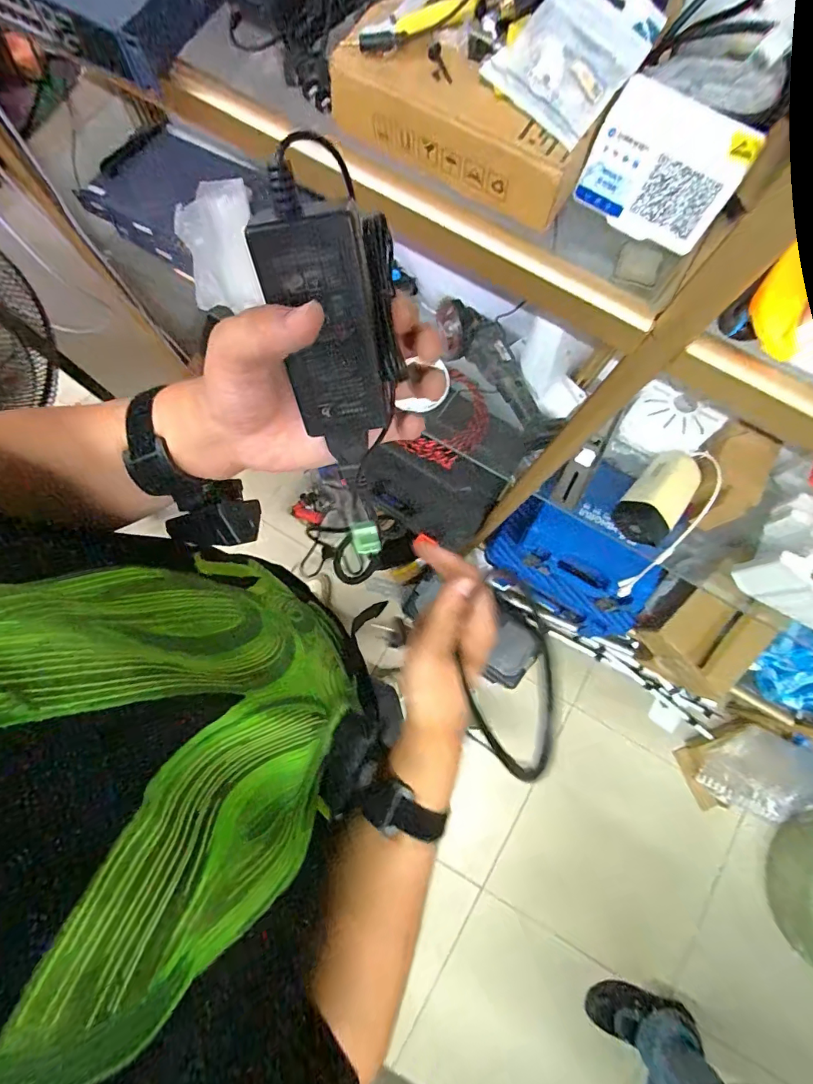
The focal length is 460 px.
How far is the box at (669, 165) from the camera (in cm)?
37.2
